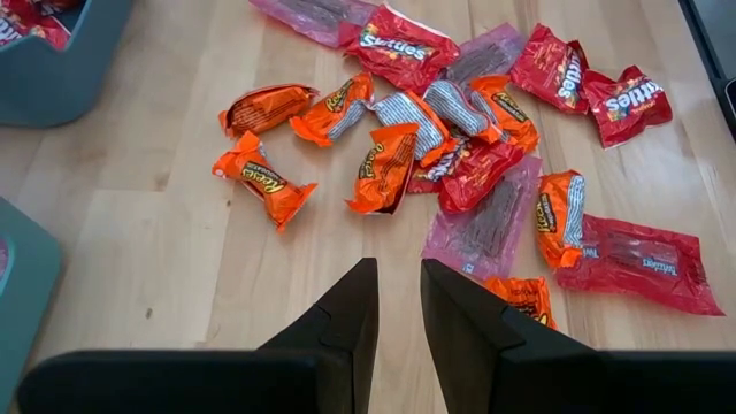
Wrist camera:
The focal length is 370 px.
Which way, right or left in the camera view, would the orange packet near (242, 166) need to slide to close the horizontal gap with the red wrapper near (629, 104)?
right
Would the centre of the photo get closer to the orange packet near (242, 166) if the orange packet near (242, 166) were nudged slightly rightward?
yes
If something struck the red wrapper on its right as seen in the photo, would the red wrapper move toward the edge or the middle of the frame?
the middle
